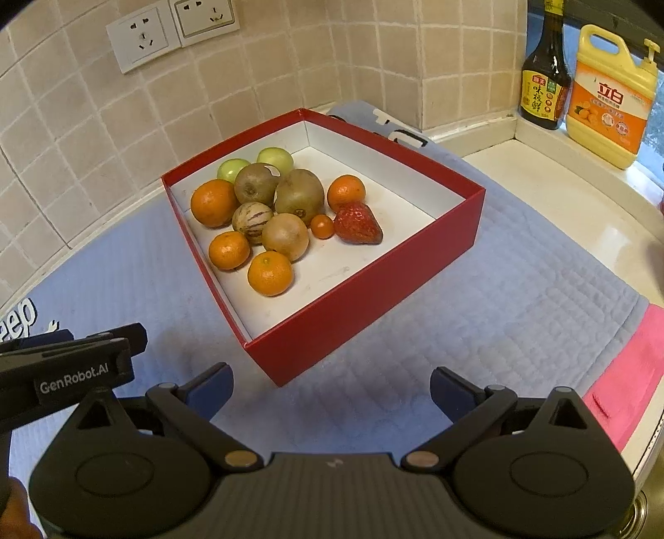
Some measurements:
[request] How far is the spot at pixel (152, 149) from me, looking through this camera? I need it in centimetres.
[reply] 36.2
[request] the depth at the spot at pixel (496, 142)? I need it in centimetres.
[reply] 44.0
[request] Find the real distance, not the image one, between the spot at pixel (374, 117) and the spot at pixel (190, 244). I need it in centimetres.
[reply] 30.8
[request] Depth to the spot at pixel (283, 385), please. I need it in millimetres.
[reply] 226
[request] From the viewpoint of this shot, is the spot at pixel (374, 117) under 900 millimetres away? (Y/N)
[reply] Y
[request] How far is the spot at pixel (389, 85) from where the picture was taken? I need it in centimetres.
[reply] 36.0
